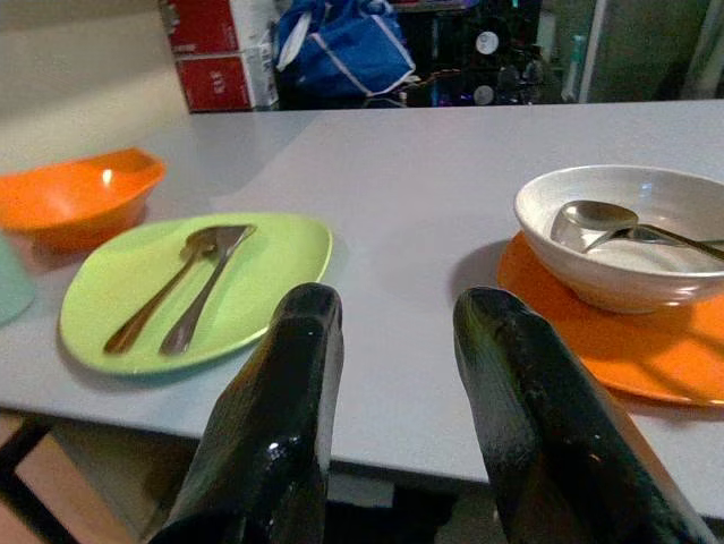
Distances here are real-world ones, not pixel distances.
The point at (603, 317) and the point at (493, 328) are 0.248 metres apart.
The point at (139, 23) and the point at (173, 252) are 0.623 metres apart.
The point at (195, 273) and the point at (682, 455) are 0.342 metres apart.
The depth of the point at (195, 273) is 0.380 metres.
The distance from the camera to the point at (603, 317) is 0.290 metres.
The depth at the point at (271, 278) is 0.359 metres.
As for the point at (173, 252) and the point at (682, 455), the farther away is the point at (173, 252).
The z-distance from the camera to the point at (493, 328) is 0.079 metres.
